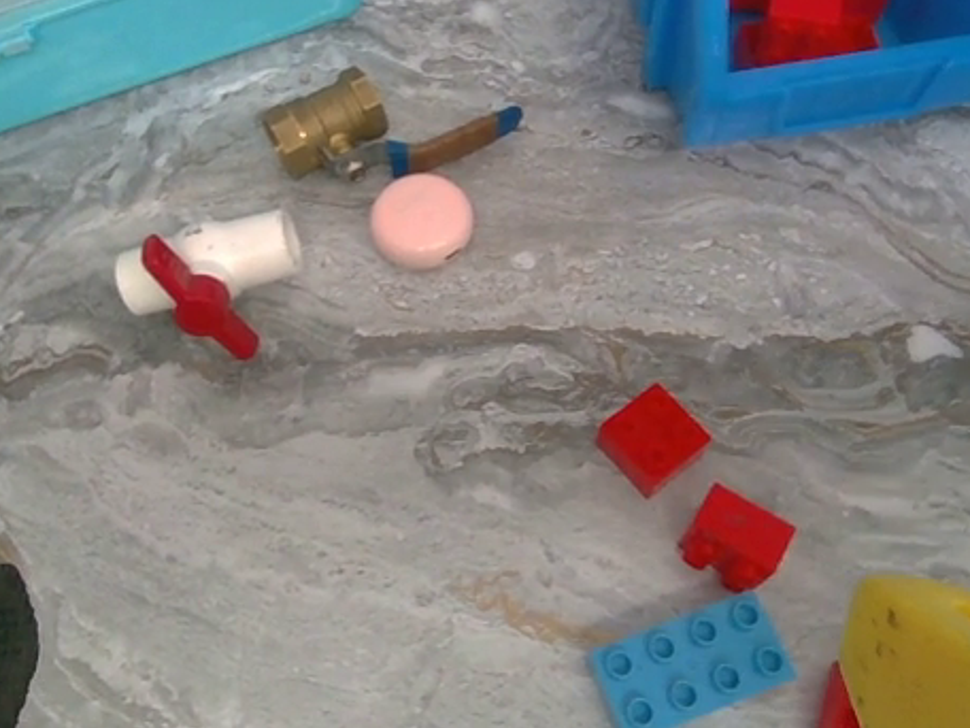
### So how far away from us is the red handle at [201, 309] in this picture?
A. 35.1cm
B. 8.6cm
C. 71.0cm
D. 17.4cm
A

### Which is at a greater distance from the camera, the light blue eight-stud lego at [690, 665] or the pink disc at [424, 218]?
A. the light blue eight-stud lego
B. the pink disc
B

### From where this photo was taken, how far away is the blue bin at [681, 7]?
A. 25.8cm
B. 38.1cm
B

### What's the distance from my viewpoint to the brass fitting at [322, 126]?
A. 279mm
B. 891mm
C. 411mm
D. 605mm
C

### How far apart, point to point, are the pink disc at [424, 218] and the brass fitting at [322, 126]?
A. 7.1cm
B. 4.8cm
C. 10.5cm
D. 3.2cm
A

